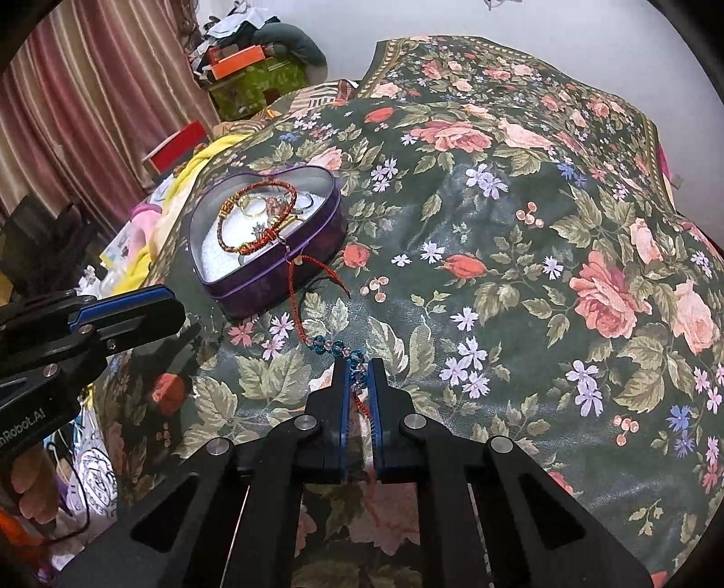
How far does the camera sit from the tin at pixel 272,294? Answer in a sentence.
That's 14.5 centimeters.
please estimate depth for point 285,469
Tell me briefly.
Maybe 6.1 centimeters.
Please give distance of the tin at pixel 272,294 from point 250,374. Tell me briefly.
Around 4.4 centimeters.
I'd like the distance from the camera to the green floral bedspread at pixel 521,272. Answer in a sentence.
I'd say 13.5 centimeters.
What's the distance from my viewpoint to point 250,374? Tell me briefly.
Roughly 12.9 centimeters.
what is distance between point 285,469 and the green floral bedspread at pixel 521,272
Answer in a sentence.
I get 14.5 centimeters.
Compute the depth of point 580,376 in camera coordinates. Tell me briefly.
Somewhere near 9.5 centimeters.
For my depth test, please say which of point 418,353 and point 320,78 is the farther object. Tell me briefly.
Point 320,78, I'd say.
